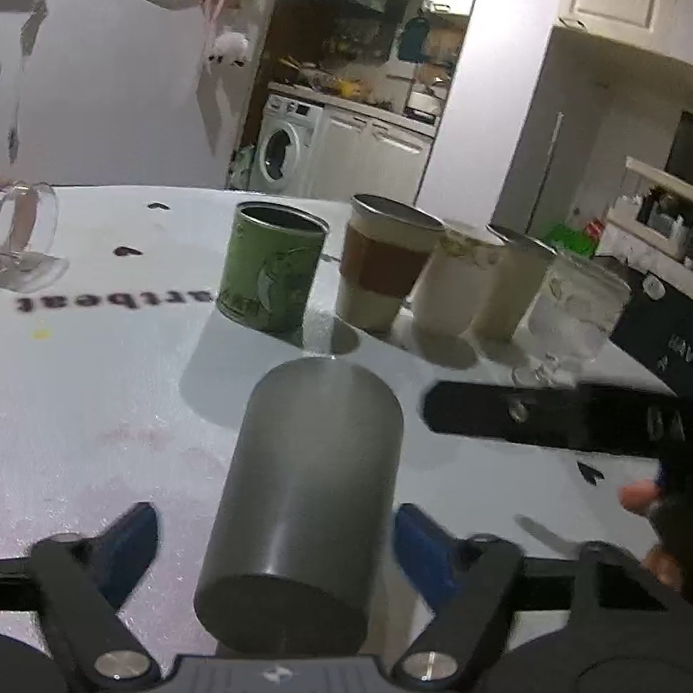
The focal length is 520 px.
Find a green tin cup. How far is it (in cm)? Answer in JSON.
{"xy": [275, 246], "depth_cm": 35.6}
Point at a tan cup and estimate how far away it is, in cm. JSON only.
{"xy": [391, 239], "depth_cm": 38.2}
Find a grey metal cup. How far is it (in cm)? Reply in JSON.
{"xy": [286, 589], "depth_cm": 12.6}
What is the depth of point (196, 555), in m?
0.212
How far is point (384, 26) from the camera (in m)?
2.590
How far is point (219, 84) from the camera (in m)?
1.140
